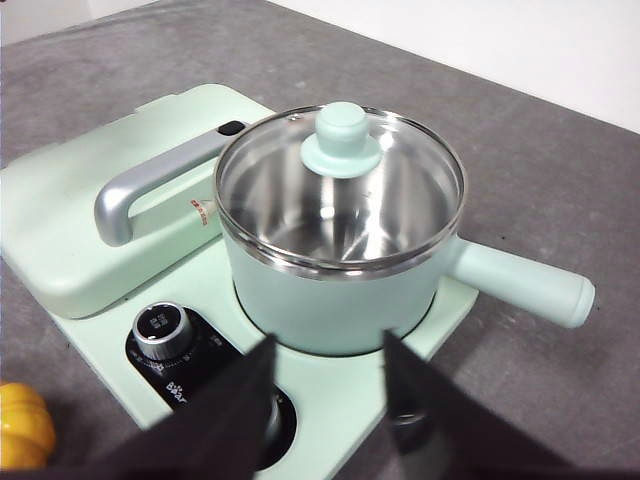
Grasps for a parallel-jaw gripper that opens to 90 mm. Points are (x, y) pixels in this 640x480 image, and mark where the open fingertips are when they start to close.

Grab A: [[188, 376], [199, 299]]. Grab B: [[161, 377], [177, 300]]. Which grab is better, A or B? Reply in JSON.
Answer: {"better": "B", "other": "slips"}

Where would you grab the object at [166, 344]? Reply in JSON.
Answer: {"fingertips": [[157, 292], [181, 386]]}

